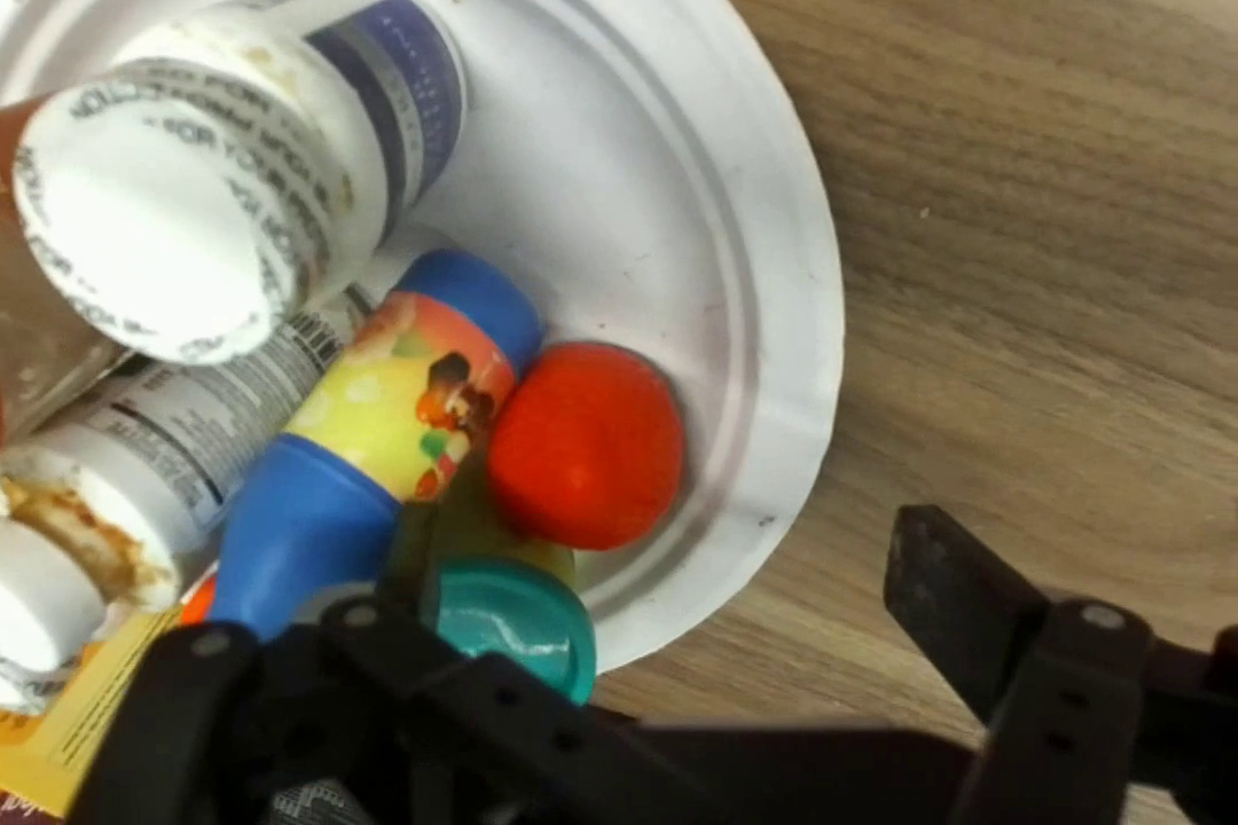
The orange toy width? I need it in centimetres.
=> Approx. 4.3 centimetres.
Which would the camera see as farther away: the bluish label or the teal-lidded container?
=> The teal-lidded container.
I need the actual distance from the white plate at pixel (791, 298) to the orange toy at pixel (586, 447), not the on-screen one. I need it in centimetres.
=> Approx. 4.9 centimetres.
